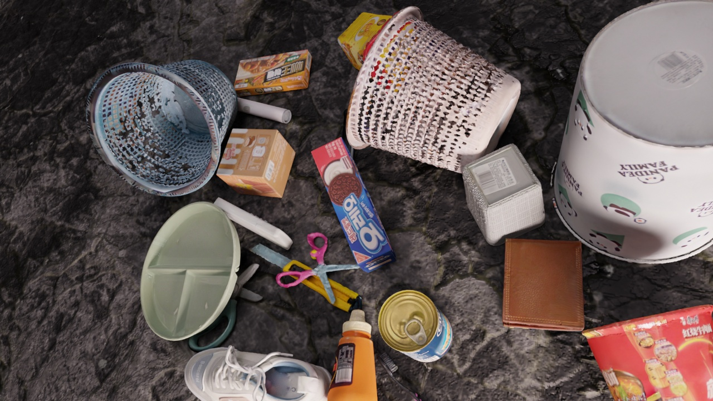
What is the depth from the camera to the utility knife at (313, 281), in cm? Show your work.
Edges: (252, 246), (361, 306)
Physical size across the line of sight ≈ 19.5 cm
Size in pixels = √((361 - 252)² + (306 - 246)²) = 124 px
Focal length ≈ 510 px
Distance = focal length · physical size / size in pixels = 510 · 19.5 / 124 = 80.2 cm
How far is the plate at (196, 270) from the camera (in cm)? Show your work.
Edges: (212, 203), (166, 340)
Physical size across the line of sight ≈ 23.7 cm
Size in pixels = √((212 - 166)² + (340 - 203)²) = 145 px
Distance = focal length · physical size / size in pixels = 510 · 23.7 / 145 = 83.4 cm
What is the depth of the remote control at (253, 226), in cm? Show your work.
Edges: (214, 202), (292, 244)
Physical size across the line of sight ≈ 14.8 cm
Size in pixels = √((292 - 214)² + (244 - 202)²) = 89 px
Distance = focal length · physical size / size in pixels = 510 · 14.8 / 89 = 84.8 cm
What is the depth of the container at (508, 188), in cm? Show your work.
Edges: (484, 155), (523, 233)
Physical size across the line of sight ≈ 11.9 cm
Size in pixels = √((523 - 484)² + (233 - 155)²) = 87 px
Distance = focal length · physical size / size in pixels = 510 · 11.9 / 87 = 69.8 cm
